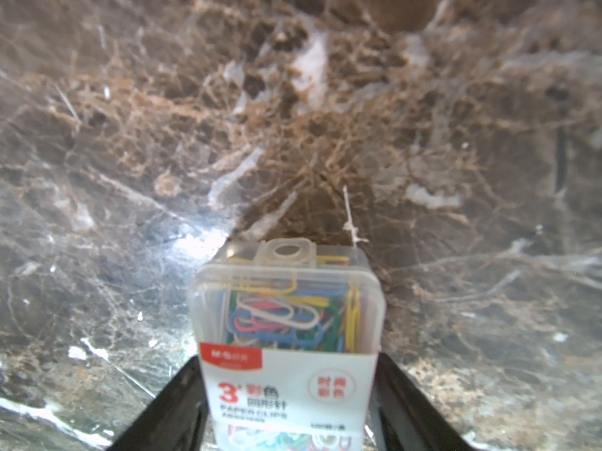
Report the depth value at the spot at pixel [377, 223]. 79 millimetres
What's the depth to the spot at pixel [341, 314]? 64 millimetres
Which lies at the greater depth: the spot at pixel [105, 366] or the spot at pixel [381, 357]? the spot at pixel [105, 366]
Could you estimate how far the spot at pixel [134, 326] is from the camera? 102 millimetres
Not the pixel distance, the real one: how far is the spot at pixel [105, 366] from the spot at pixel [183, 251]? 78 millimetres
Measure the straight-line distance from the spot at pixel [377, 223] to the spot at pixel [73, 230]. 105 millimetres
